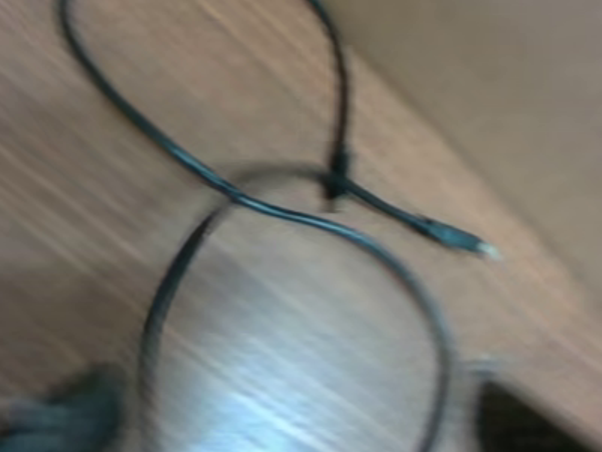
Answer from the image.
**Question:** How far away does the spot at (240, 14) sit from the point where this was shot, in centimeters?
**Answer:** 23.5

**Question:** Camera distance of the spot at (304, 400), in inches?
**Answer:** 8.3

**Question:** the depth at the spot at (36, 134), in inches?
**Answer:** 7.4

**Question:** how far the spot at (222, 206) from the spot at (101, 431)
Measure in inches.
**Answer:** 5.4

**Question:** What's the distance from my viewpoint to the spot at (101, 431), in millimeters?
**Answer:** 81

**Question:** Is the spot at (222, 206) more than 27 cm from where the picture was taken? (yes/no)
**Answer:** no

